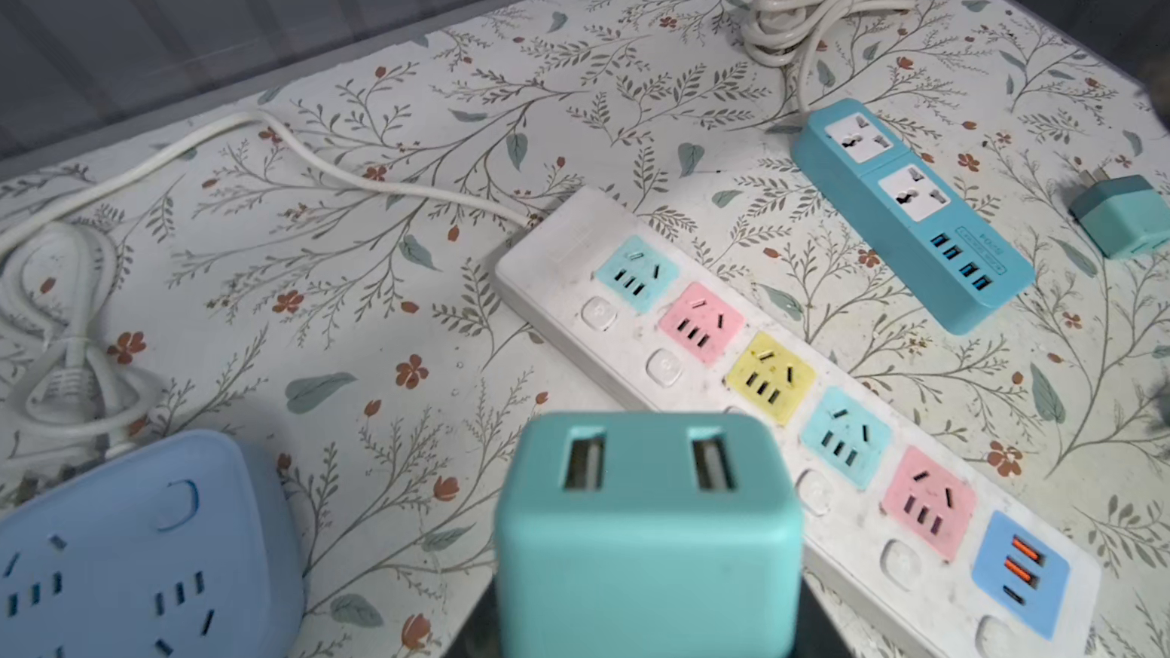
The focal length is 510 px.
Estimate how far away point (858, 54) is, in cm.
43.0
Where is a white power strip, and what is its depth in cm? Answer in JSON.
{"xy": [1001, 657], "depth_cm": 19.8}
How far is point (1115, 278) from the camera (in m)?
0.335
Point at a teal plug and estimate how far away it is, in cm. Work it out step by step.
Location: (650, 516)
Opposite edges: (498, 569), (800, 577)
Apparent span = sqrt((800 - 498)^2 + (577 - 569)^2) = 302 px
True span ≈ 3.9 cm
Distance from the camera = focal length * true span / apparent span = 510 * 3.9 / 302 = 6.6 cm
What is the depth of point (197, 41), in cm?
35.1
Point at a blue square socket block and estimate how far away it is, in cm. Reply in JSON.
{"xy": [1021, 573], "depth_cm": 21.5}
